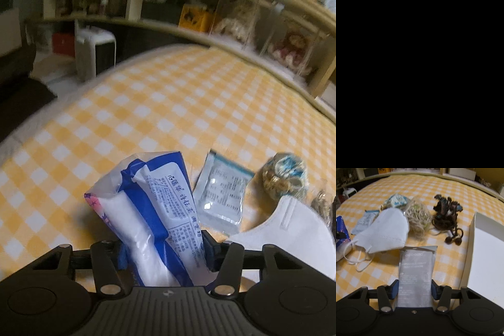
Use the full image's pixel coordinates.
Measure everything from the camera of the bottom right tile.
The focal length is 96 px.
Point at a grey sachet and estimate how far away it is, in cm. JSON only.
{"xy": [416, 271], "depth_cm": 13.5}
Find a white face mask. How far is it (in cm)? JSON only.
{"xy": [386, 232], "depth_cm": 17.3}
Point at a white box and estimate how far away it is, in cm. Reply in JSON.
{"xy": [493, 261], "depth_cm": 18.3}
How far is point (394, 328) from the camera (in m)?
0.04
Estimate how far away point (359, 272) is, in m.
0.19
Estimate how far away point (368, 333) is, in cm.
3.3
